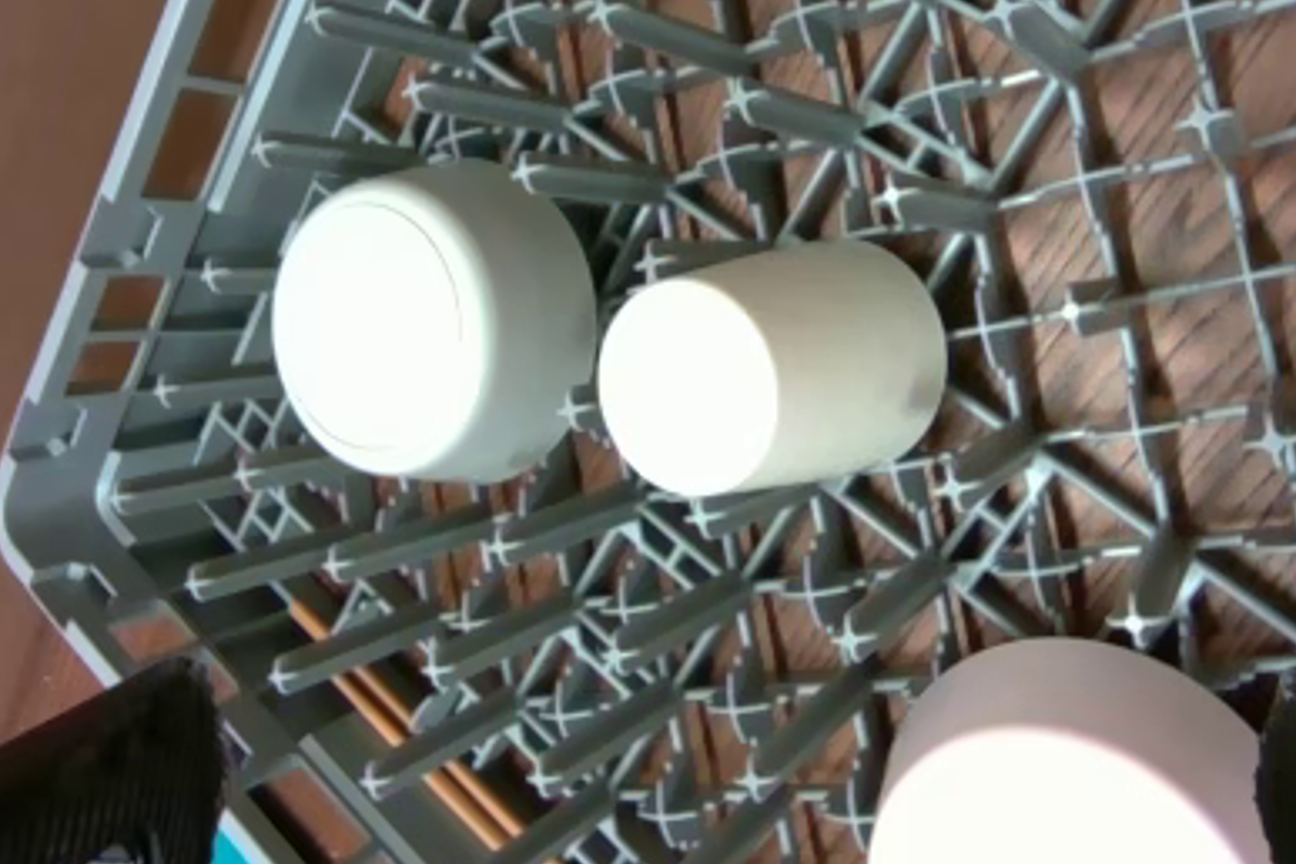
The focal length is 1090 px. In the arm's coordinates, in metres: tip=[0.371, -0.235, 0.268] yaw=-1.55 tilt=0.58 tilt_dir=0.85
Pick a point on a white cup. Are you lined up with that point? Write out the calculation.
White cup: pixel (771, 360)
Spot straight below the gripper: (1114, 400)
Gap right in the picture ≈ -0.069 m
Gap up in the picture ≈ 0.017 m
Picture right, in the arm's axes = (cos(yaw), sin(yaw)) = (cos(-1.55), sin(-1.55)) = (0.021, -1.000)
Picture up, in the arm's axes = (-sin(yaw), cos(yaw)) = (1.000, 0.021)
Move = gap right · picture right + gap up · picture up = -0.069 · (0.021, -1.000) + 0.017 · (1.000, 0.021) = (0.016, 0.069) m
New position = tip + move = (0.371, -0.235) + (0.016, 0.069) = (0.387, -0.166) m
Length of the move = √(0.016² + 0.069²) = 0.071 m
Lined up (within 0.02 m)? 0.071 ≥ 0.02, so no
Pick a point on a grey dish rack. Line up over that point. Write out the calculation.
Grey dish rack: pixel (557, 607)
Spot straight below the gripper: (1114, 400)
Gap right in the picture ≈ -0.202 m
Gap up in the picture ≈ -0.090 m
Picture right, in the arm's axes = (cos(yaw), sin(yaw)) = (cos(-1.55), sin(-1.55)) = (0.021, -1.000)
Picture up, in the arm's axes = (-sin(yaw), cos(yaw)) = (1.000, 0.021)
Move = gap right · picture right + gap up · picture up = -0.202 · (0.021, -1.000) + (-0.090) · (1.000, 0.021) = (-0.094, 0.200) m
New position = tip + move = (0.371, -0.235) + (-0.094, 0.200) = (0.277, -0.035) m
Length of the move = √((-0.094)² + 0.200²) = 0.221 m
Lined up to begin with (within 0.02 m)? 0.221 ≥ 0.02, so no
